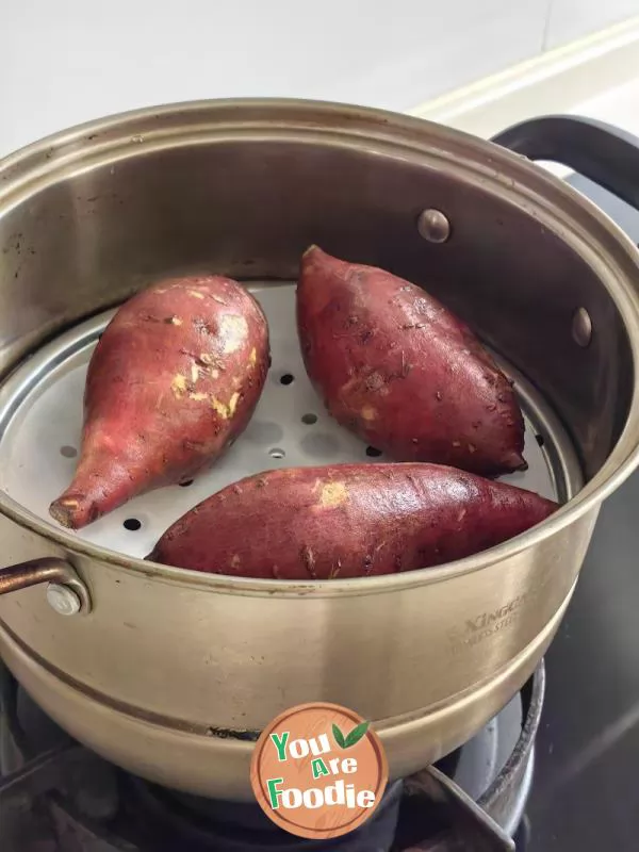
[INFO] Distance (pixel <563, 310>, the sweet potato at pixel <348, 523>): 19 centimeters
[INFO] pixel <363, 215> to pixel <558, 421> straight line: 15 centimeters
[INFO] less depth (the sweet potato at pixel <348, 523> vs pixel <558, 421>): The sweet potato at pixel <348, 523>
[INFO] range to pixel <545, 416>: 75 centimeters
[INFO] viewer distance to pixel <363, 215>: 77 centimeters
[INFO] camera range to pixel <563, 310>: 72 centimeters
